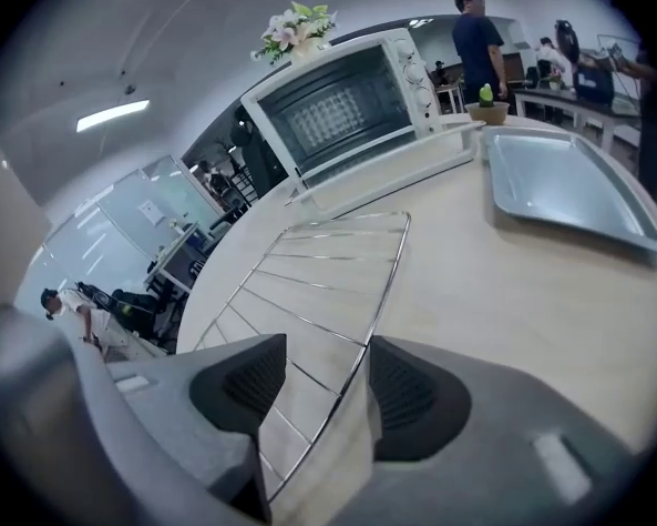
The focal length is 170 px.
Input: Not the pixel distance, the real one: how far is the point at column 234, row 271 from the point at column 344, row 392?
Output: About 10.8 inches
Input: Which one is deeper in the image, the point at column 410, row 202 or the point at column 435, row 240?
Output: The point at column 410, row 202
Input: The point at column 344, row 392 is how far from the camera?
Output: About 3.8 inches
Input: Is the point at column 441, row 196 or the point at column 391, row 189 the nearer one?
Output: The point at column 441, row 196
